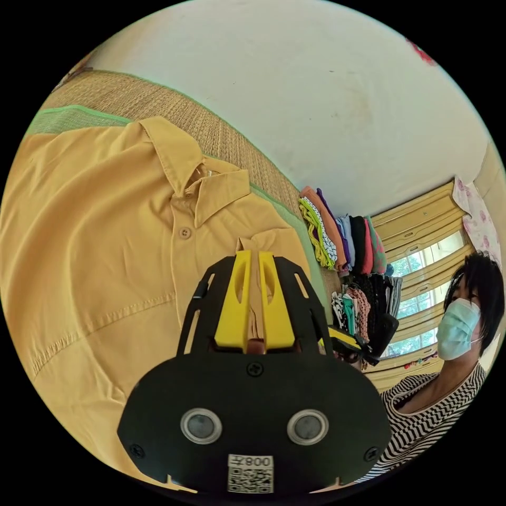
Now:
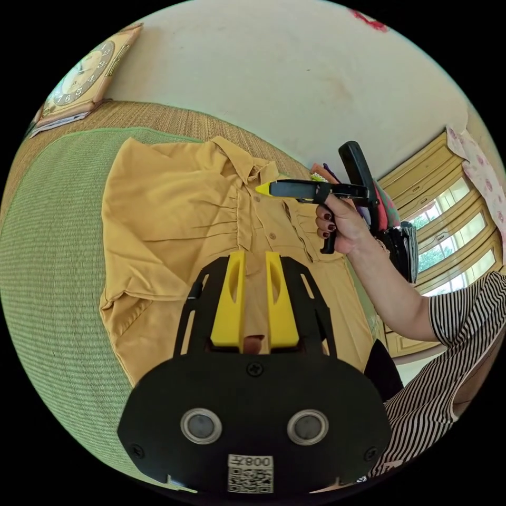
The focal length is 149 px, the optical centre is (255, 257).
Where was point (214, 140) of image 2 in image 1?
[147, 122]
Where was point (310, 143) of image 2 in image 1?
[308, 160]
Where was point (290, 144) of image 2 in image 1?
[283, 156]
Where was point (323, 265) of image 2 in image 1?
hidden
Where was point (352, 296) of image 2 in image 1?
hidden
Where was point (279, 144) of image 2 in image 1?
[269, 153]
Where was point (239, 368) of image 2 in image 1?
on the gripper
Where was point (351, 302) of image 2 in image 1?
hidden
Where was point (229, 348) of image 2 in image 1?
on the gripper
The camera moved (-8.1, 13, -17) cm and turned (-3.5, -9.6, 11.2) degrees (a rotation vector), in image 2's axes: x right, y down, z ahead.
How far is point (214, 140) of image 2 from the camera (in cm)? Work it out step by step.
Match in image 1: (147, 122)
Lens distortion: too large to triangulate
Depth by eye ~ 32.4 cm
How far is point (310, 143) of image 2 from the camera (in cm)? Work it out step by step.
Match in image 1: (308, 160)
Lens distortion: too large to triangulate
Depth by eye ~ 75.9 cm
